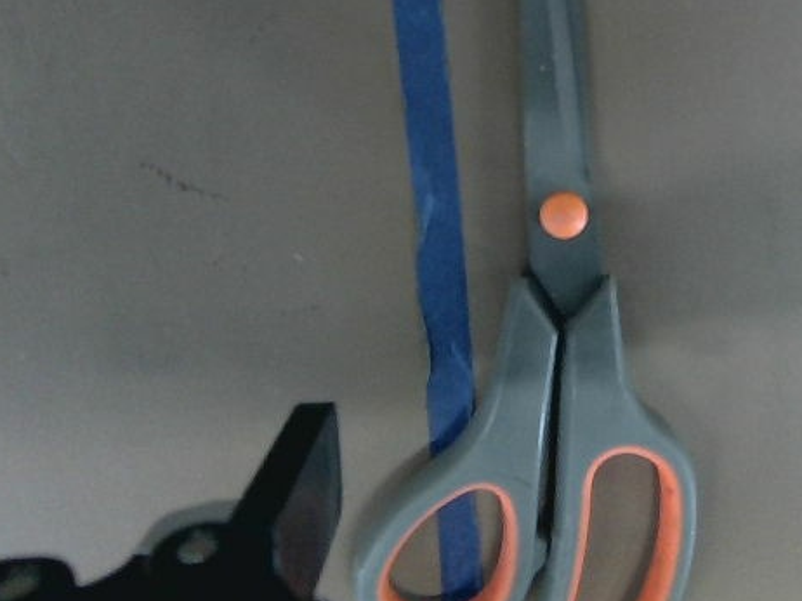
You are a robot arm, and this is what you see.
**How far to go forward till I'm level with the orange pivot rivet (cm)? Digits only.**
1.5

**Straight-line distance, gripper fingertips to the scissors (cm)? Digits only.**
2.7

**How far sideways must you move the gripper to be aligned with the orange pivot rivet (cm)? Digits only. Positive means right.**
-0.2

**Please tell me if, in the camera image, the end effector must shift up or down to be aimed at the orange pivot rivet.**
up

